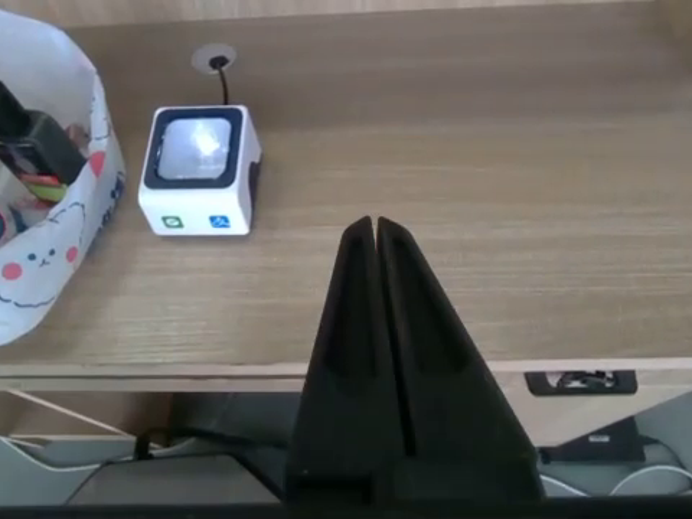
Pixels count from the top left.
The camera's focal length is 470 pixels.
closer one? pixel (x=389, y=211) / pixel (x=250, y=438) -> Pretty sure it's pixel (x=389, y=211).
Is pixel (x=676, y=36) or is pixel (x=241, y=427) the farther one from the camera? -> The more distant is pixel (x=241, y=427).
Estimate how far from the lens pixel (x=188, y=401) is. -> I'd estimate 101.6 centimetres.
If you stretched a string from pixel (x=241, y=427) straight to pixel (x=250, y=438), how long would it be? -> It's about 3.0 centimetres.
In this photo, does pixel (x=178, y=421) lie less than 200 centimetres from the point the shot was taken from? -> Yes
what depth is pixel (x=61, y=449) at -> Its depth is about 96.6 centimetres.
